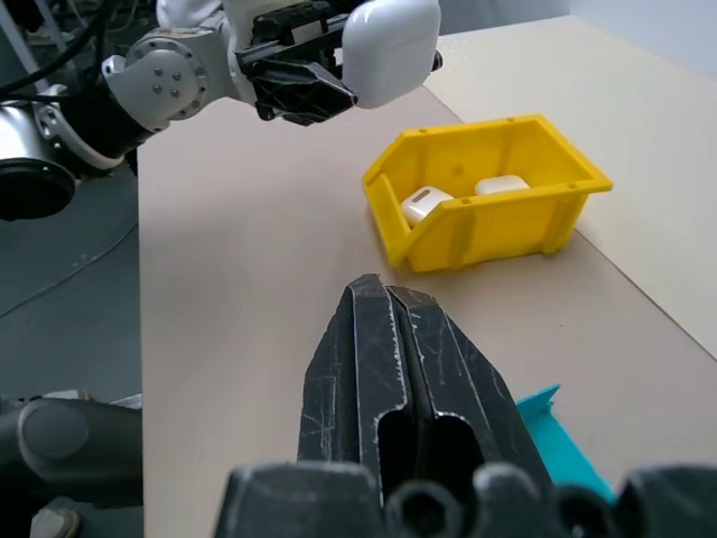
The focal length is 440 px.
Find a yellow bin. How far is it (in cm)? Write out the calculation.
Location: (472, 229)
Opposite edges: (372, 208), (601, 173)
Span in the image = √((601 - 372)² + (208 - 173)²) = 232 px
Real span ≈ 19.2 cm
Distance = focal length · real span / span in the image = 440 · 19.2 / 232 = 36.4 cm
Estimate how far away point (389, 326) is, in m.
0.071
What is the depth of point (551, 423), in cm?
28.9
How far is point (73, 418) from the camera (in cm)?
47.3
